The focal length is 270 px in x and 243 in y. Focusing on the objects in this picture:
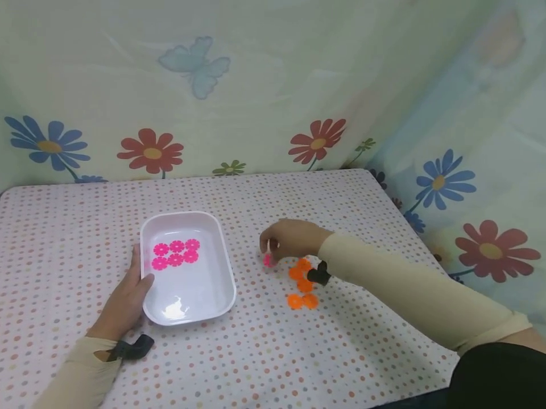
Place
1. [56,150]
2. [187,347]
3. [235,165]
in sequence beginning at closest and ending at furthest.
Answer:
[187,347] → [56,150] → [235,165]

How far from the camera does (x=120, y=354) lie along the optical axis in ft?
1.315

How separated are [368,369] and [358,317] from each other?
0.098 m

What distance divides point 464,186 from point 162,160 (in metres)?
0.714

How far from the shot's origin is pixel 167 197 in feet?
2.174

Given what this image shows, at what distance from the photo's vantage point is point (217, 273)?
0.563 m

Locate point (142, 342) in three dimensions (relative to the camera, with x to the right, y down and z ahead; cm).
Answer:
(-21.6, 25.6, 42.2)

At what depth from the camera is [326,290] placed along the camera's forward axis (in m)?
0.597

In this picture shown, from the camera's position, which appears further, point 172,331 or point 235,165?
point 235,165

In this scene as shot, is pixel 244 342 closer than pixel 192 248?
Yes

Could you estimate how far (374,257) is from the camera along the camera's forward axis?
1.306 feet

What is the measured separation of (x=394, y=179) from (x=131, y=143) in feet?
2.524

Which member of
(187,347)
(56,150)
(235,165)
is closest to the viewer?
(187,347)

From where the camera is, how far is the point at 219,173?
0.742 meters

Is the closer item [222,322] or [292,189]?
[222,322]

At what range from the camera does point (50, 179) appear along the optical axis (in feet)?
1.934

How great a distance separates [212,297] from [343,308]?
0.888ft

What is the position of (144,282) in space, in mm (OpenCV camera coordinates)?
(-222, 151, 442)

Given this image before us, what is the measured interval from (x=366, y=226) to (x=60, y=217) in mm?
752

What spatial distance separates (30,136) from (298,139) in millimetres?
597

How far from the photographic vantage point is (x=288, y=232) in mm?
502

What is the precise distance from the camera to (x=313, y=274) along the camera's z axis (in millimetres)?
490

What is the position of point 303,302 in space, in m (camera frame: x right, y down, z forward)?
(0.061, 0.221, 0.567)
